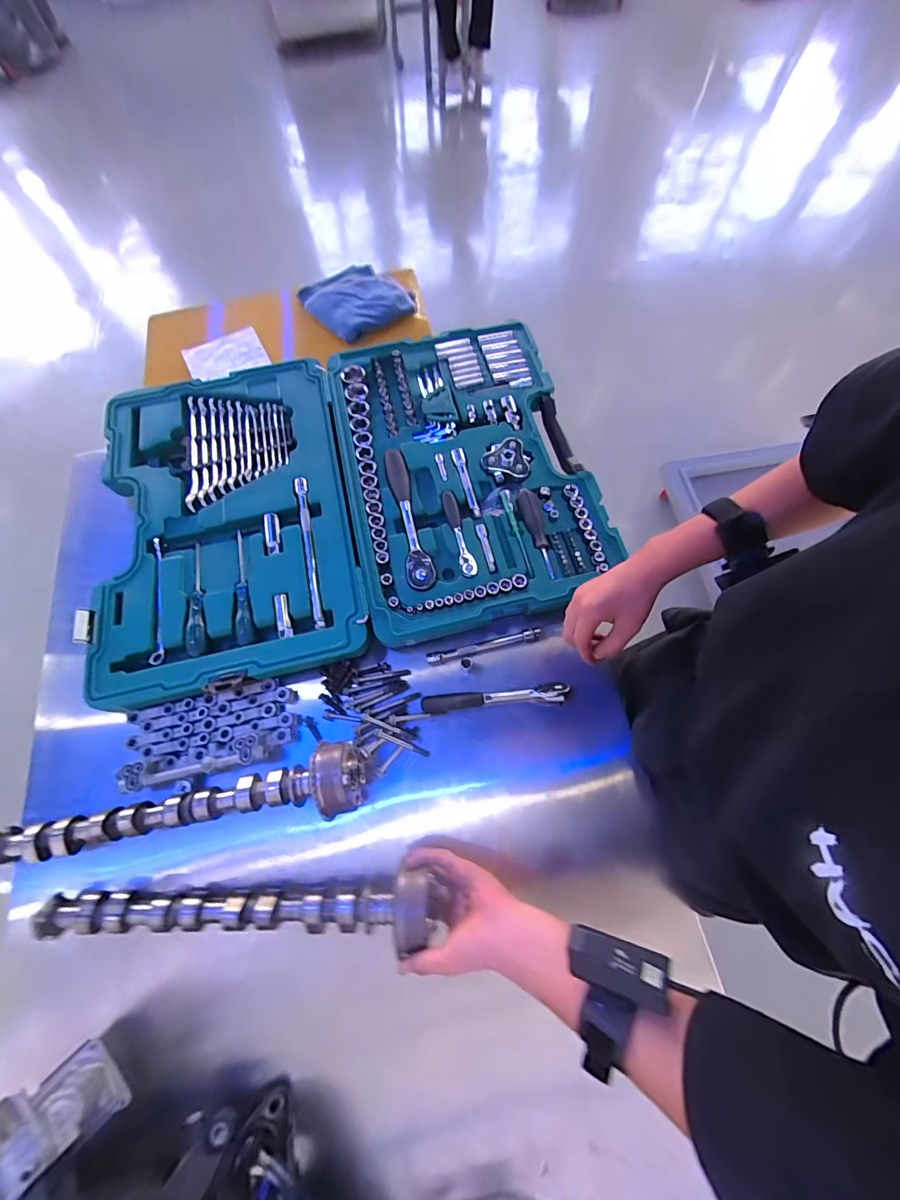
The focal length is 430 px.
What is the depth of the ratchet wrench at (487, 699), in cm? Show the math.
Edge pixels: (420, 705), (571, 692)
Physical size parallel to the image plane ≈ 20.5 cm
Apparent size = √((571 - 420)² + (705 - 692)²) = 152 px
Depth = focal length · physical size / apparent size = 430 · 20.5 / 152 = 58.0 cm
